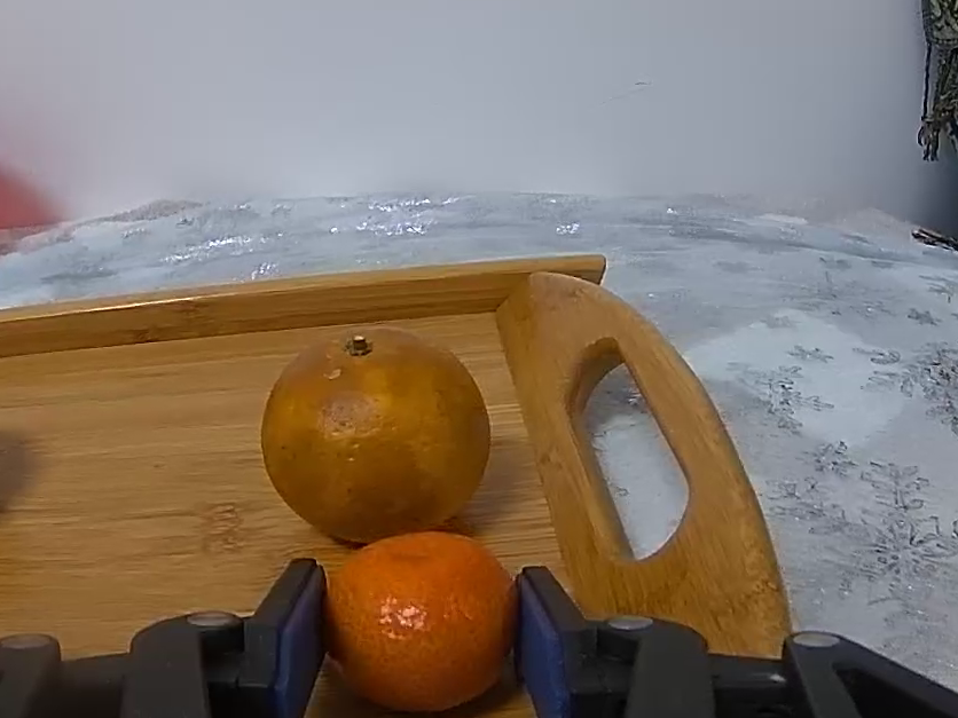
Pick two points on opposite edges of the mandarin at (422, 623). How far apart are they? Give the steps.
Real size ≈ 3.0 cm
Edge pixels: (415, 533), (430, 715)
Size in the image = √((430 − 415)² + (715 − 533)²) = 183 px
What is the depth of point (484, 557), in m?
0.14
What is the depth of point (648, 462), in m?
0.22
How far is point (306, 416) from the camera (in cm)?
18.4
